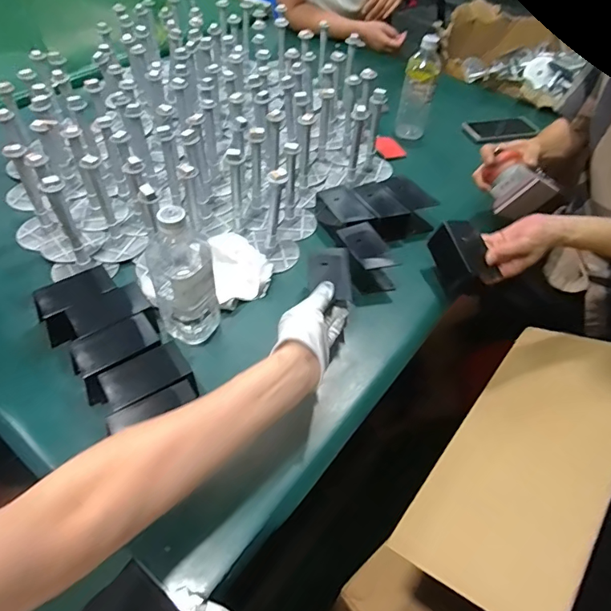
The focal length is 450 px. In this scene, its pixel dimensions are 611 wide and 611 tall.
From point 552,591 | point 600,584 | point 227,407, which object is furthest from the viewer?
point 600,584

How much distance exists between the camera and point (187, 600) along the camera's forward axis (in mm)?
431

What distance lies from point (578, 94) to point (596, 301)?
0.404m

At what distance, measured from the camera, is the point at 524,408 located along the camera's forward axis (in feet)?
2.243

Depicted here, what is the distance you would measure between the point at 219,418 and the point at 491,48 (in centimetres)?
189.2

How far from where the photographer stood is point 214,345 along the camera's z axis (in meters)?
0.631

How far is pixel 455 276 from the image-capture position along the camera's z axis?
65.3cm

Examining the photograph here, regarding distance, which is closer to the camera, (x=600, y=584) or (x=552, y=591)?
(x=552, y=591)

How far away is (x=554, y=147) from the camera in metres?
0.848

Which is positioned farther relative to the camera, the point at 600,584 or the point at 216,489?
the point at 600,584

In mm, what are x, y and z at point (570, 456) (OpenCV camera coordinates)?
(356, 203, 608)

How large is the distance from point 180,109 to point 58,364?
0.509 meters

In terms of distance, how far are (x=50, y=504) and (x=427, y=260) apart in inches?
24.33

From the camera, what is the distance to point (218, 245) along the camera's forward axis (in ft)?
2.335

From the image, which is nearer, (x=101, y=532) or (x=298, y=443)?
(x=101, y=532)

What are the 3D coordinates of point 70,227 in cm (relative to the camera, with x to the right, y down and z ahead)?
(-32.4, -10.8, 62.6)

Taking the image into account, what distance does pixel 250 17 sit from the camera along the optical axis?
109.5 cm

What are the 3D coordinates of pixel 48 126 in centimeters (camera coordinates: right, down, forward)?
(-39.2, -27.3, 69.0)

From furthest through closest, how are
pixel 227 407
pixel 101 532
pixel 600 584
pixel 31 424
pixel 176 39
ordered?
pixel 176 39
pixel 600 584
pixel 31 424
pixel 227 407
pixel 101 532

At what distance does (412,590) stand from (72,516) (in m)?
0.644

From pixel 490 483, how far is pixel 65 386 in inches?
22.42

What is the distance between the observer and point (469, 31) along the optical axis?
65.16 inches

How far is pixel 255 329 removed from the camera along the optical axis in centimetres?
64.8
